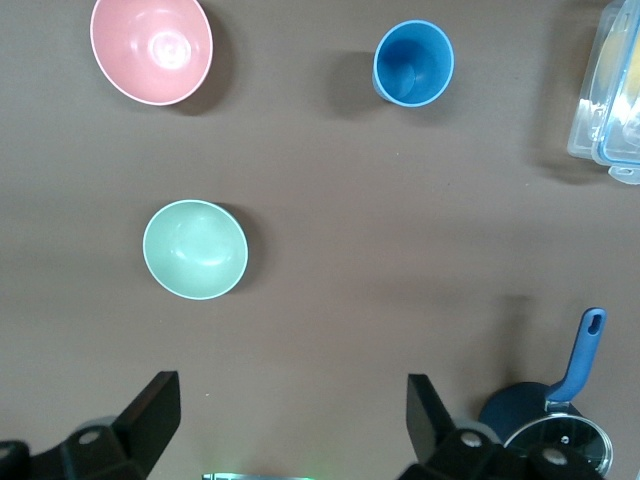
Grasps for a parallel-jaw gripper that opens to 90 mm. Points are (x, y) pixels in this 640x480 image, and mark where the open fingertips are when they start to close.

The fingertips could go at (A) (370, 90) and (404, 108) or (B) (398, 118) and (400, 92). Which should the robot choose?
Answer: B

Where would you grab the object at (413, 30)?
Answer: [[390, 25], [390, 111]]

